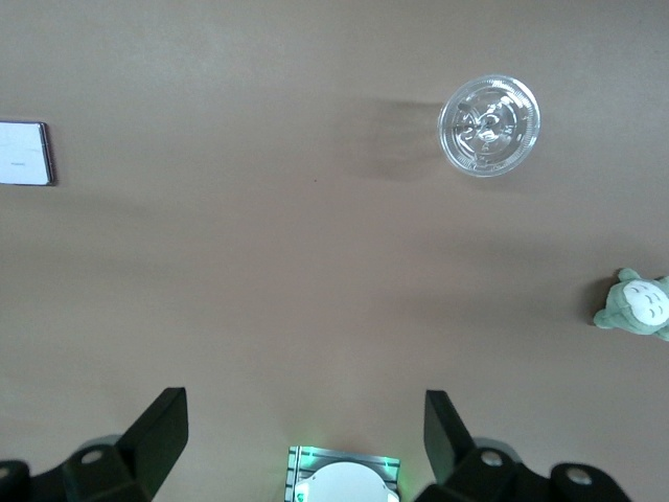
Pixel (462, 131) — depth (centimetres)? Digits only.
40.4
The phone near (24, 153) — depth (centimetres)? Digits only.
55.9
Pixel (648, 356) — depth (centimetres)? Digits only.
62.3
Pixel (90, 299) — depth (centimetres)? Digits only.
64.2
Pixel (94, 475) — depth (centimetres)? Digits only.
9.9
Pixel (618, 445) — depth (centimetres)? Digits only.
67.3
